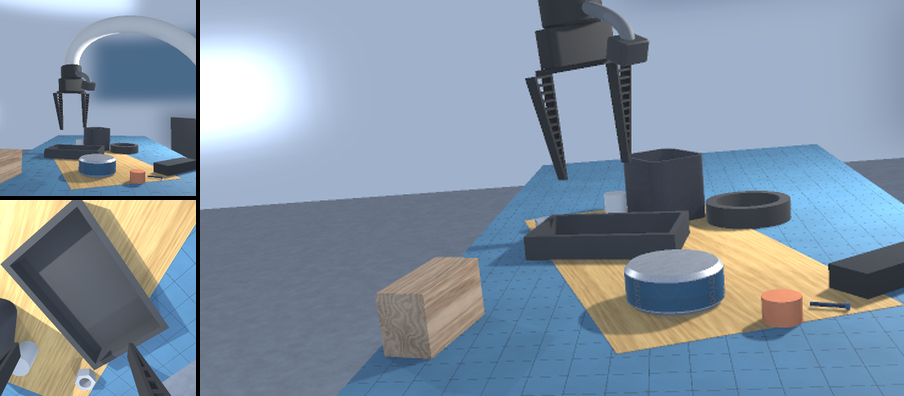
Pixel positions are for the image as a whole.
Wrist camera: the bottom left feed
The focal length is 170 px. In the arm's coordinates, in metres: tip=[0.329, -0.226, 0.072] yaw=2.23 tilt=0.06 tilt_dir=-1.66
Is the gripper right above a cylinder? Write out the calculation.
Cylinder: at (26, 358)
Spot straight below the gripper: (80, 311)
Gap right in the image ≈ -0.065 m
Gap up in the image ≈ -0.051 m
Image right, in the arm's axes = (cos(yaw), sin(yaw)) = (cos(2.23), sin(2.23)) = (-0.612, 0.790)
Image up, in the arm's axes = (-sin(yaw), cos(yaw)) = (-0.790, -0.612)
Move = gap right × image right + gap up × image up = -0.065 × (-0.612, 0.790) + (-0.051) × (-0.790, -0.612) = (0.080, -0.020) m
New position = tip + move = (0.329, -0.226) + (0.080, -0.020) = (0.409, -0.246) m
Distance to move = √(0.080² + (-0.020)²) = 0.082 m
Lined up (within 0.02 m)? 0.082 ≥ 0.02, so no
